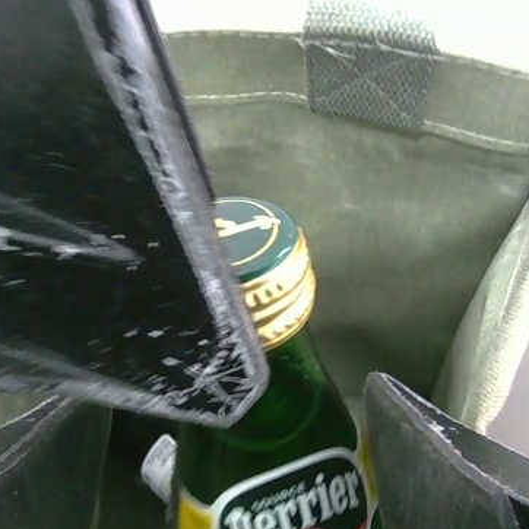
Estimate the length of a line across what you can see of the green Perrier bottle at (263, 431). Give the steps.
Real span ≈ 4.0 cm
Edge pixels: (178, 446), (350, 416)
Span in the image = √((350 − 178)² + (446 − 416)²) = 175 px
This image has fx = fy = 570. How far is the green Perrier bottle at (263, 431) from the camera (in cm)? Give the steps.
Distance = focal length × real span ÷ span in the image = 570 × 4.0 ÷ 175 = 13.0 cm
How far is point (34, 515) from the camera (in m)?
0.090
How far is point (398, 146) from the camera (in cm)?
18.9
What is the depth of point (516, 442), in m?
0.398
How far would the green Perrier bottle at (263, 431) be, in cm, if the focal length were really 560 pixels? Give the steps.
Distance = focal length × real span ÷ span in the image = 560 × 4.0 ÷ 175 = 12.8 cm
